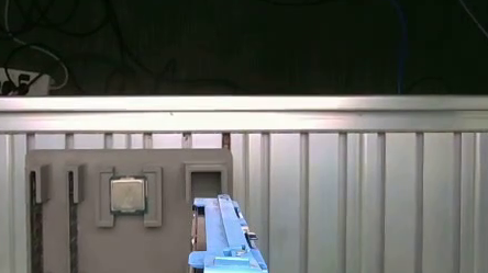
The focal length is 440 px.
(1) Is the small square silver processor chip less wide than 81 millimeters?
Solution: Yes.
(2) Horizontally speaking, does the small square silver processor chip need to move left or right to be in the middle of the image?
Solution: Right.
